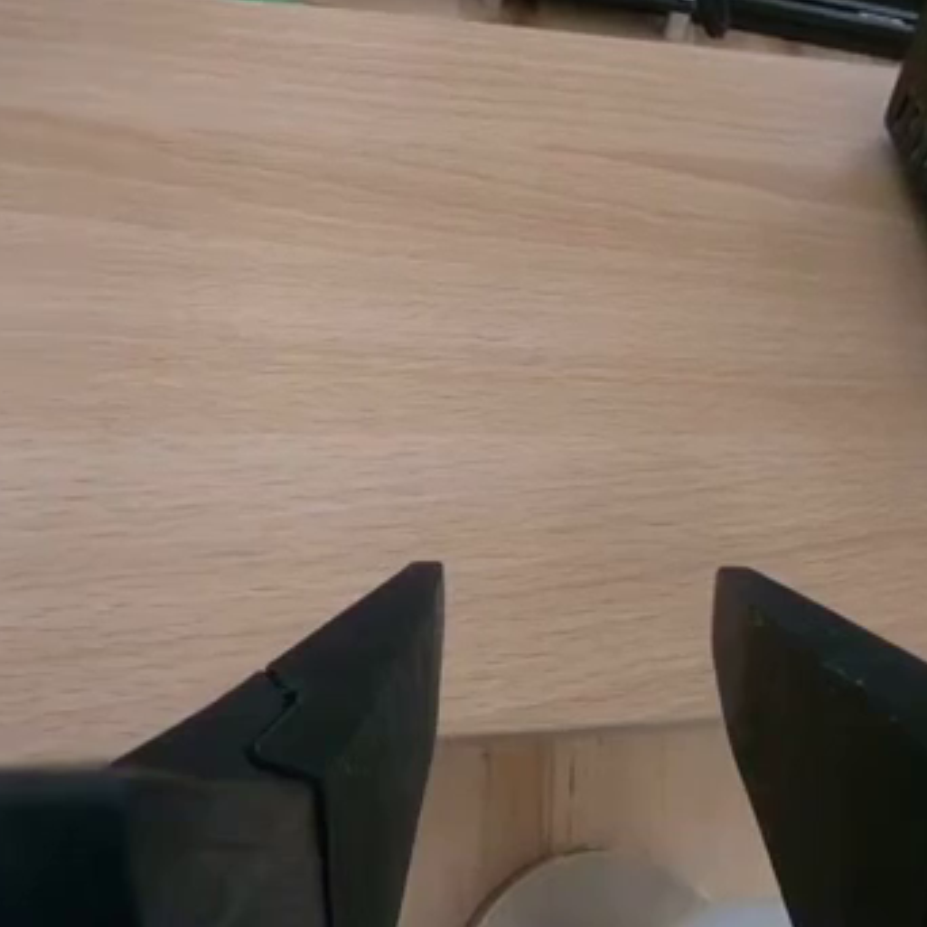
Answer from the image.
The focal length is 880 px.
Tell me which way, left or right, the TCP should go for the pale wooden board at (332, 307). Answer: Looks like left.
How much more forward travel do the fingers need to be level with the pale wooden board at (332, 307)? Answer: Roughly 9.8 cm ahead of the tips.
